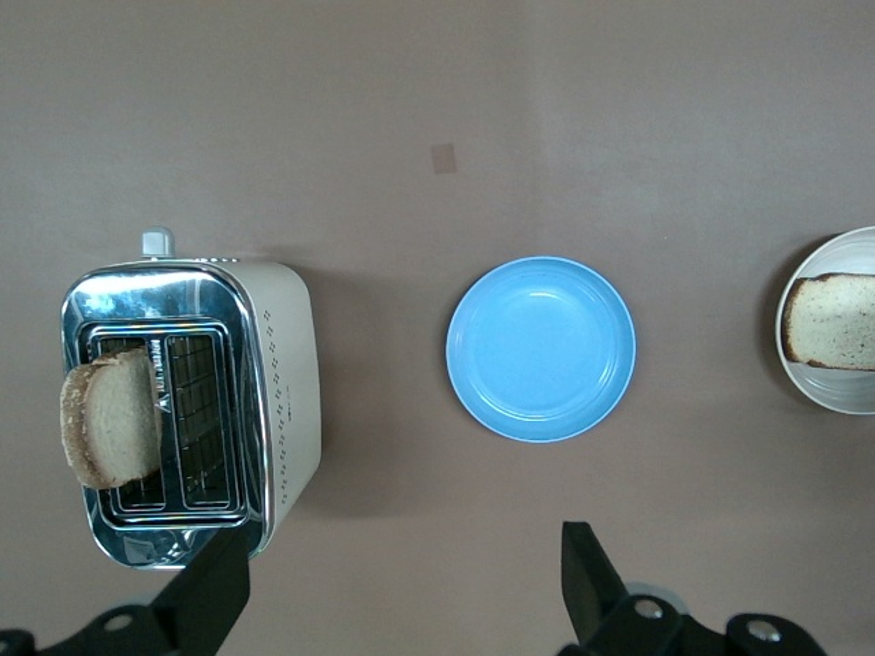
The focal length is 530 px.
1. In centimeters, what is the displacement from the camera's optical center to the bread slice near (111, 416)? Use the axes x right, y down, z forward.
(-24.2, 6.0, 38.4)
2. What is the position of the toaster expressed in the camera frame? Axes: x right, y down, z forward. Answer in centimeters.
(-16.4, -0.7, 39.7)
